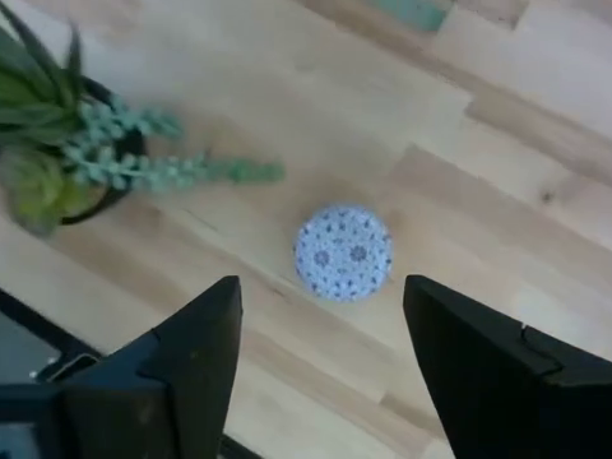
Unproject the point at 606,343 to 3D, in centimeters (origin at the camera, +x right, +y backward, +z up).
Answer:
(19.8, -27.7, -7.5)

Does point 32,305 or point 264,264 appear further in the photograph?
point 32,305

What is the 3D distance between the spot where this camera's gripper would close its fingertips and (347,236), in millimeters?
144

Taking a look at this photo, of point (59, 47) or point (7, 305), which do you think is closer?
point (59, 47)

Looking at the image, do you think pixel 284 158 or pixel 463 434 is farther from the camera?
pixel 284 158

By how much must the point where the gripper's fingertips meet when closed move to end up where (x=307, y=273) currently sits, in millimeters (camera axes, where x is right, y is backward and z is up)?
(-6, -151, -9)

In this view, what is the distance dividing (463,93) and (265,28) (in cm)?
13.8

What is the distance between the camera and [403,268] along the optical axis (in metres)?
0.29

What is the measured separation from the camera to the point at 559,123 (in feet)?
0.85

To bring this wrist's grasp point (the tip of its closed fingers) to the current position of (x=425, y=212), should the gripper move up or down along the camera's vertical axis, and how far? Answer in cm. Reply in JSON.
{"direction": "up", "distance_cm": 3.0}

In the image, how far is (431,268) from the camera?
0.29m

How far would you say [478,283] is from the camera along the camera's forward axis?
11.23 inches

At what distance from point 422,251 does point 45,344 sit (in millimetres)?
332

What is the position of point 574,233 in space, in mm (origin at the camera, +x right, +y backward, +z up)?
(172, -269, -3)

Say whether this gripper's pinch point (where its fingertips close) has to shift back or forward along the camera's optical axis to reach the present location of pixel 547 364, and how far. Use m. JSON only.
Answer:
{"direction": "back", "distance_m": 0.046}

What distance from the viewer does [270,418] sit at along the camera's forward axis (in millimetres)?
330

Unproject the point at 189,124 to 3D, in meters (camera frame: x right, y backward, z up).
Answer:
(-0.086, -0.300, 0.077)

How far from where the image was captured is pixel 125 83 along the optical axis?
0.30 metres

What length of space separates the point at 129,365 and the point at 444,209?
0.25 metres

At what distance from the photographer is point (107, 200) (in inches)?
10.69

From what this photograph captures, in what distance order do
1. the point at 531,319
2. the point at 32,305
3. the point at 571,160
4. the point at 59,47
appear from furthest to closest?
the point at 32,305
the point at 59,47
the point at 531,319
the point at 571,160

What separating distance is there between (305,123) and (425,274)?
0.439 feet

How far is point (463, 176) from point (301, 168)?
0.355 ft

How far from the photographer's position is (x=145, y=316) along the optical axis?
0.34 meters

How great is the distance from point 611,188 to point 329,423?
9.98 inches

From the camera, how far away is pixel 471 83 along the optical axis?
0.867ft

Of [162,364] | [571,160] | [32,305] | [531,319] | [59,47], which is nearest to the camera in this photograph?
[162,364]
